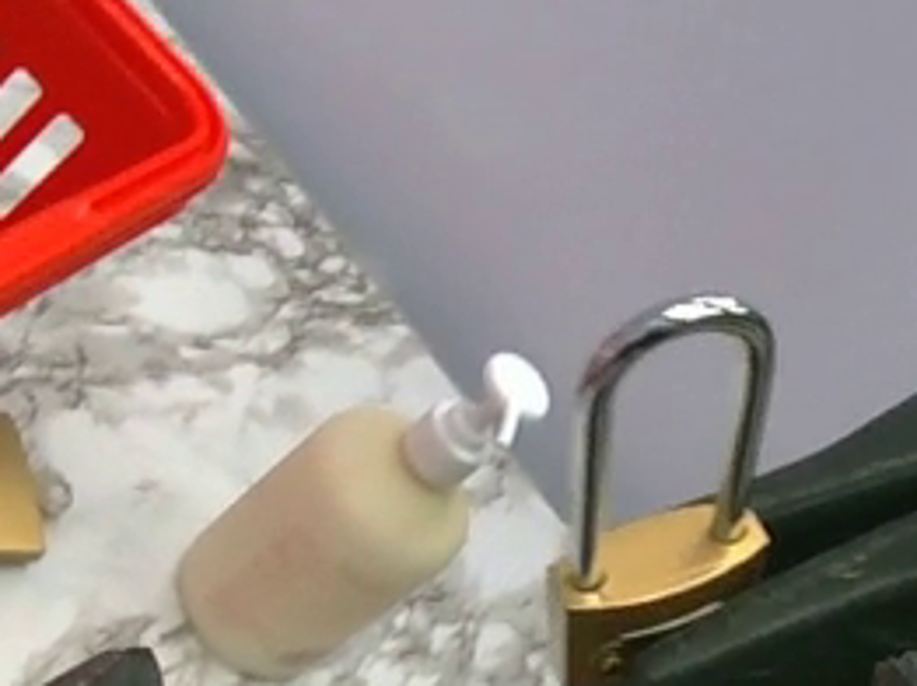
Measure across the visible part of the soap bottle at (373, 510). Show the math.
Real size: about 7.6 cm
Edge pixels: (308, 436), (433, 578)
Size in the image = sqrt((433 - 308)^2 + (578 - 436)^2) = 189 px
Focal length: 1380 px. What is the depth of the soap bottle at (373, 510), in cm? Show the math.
Depth = focal length * real size / size in the image = 1380 * 7.6 / 189 = 55.5 cm
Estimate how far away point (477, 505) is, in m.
0.787
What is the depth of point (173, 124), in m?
0.374
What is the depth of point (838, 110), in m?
0.732
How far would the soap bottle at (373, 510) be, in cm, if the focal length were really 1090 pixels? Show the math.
Depth = focal length * real size / size in the image = 1090 * 7.6 / 189 = 43.8 cm
